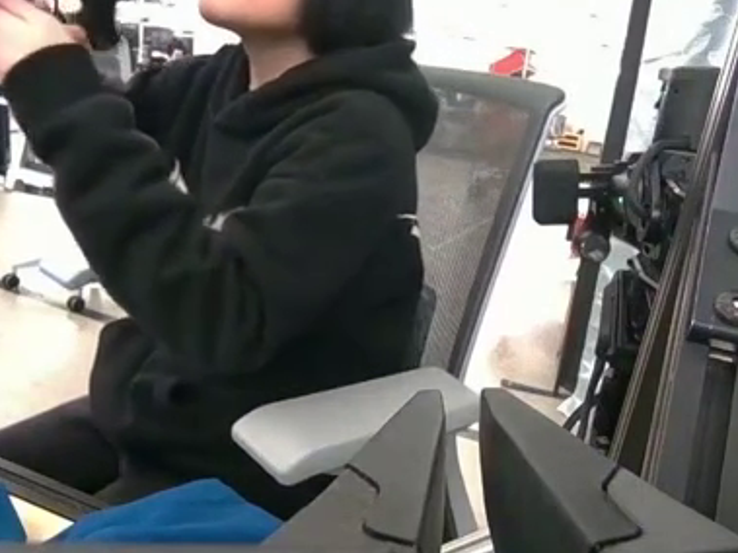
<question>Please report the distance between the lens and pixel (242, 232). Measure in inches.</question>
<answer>18.0 inches</answer>
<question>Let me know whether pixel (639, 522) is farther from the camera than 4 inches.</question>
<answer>No</answer>
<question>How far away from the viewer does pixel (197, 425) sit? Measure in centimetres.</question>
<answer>48.6 centimetres</answer>
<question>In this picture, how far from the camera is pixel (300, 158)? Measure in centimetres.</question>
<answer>47.5 centimetres</answer>
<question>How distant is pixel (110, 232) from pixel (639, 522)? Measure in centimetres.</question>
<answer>43.7 centimetres</answer>
